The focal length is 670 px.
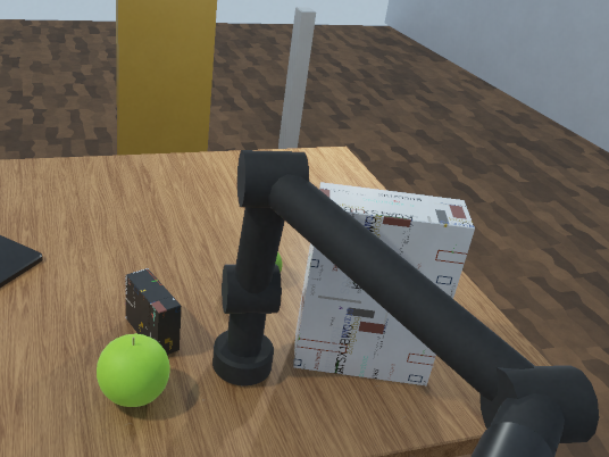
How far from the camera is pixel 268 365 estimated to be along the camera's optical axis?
807 millimetres

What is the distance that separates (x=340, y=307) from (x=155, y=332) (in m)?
0.228

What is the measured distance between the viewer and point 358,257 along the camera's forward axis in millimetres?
577

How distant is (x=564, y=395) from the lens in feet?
1.630

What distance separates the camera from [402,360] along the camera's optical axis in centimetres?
83.3

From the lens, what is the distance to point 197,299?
93.4cm

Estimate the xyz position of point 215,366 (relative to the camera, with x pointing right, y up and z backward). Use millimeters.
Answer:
(-109, -169, -809)

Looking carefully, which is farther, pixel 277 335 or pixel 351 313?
pixel 277 335

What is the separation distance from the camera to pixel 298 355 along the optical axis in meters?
0.833

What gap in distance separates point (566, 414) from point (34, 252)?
2.454ft

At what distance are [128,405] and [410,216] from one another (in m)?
0.372

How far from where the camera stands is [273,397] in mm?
797

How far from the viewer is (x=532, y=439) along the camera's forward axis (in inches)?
17.26

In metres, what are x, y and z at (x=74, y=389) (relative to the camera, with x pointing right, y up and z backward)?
(-0.267, -0.188, -0.759)

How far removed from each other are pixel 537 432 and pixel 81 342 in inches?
22.57
